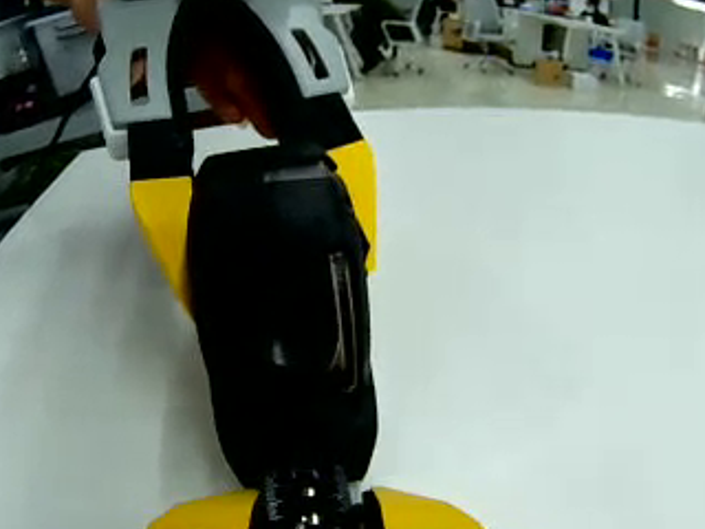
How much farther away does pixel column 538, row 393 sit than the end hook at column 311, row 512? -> Roughly 6.1 cm.
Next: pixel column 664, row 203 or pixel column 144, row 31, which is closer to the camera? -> Should be pixel column 144, row 31.
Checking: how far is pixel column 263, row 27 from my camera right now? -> It's roughly 16.2 cm from the lens.
